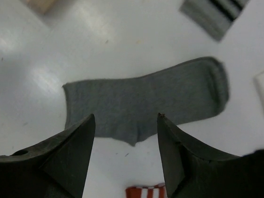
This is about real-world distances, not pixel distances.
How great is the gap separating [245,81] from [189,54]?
10.3 cm

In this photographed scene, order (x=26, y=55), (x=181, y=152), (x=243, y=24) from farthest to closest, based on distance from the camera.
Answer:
1. (x=243, y=24)
2. (x=26, y=55)
3. (x=181, y=152)

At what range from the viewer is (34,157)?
6.7cm

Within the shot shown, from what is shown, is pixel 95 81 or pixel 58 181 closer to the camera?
pixel 58 181

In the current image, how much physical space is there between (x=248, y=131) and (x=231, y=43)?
0.485ft

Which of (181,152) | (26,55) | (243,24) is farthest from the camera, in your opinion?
(243,24)

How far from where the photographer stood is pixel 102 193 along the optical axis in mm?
296

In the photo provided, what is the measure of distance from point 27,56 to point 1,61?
34mm

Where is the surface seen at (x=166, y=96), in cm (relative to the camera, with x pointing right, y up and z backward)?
(5.2, 0.4, -27.9)

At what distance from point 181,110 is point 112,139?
0.377ft

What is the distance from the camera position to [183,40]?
0.882 feet

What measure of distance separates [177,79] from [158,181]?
168 mm

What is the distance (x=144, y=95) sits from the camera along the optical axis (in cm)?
27.6

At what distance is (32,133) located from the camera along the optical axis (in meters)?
0.27

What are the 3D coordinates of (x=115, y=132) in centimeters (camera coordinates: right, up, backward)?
(-2.4, -5.1, -27.9)

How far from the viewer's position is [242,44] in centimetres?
27.9

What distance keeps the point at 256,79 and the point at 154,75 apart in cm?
16.3

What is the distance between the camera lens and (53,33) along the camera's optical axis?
0.25 m

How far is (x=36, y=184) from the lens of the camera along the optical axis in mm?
61

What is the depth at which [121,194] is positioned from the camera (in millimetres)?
300

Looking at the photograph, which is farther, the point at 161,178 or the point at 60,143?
the point at 161,178

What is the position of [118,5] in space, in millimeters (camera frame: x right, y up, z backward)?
(-19, 129, -251)

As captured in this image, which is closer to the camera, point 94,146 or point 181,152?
point 181,152
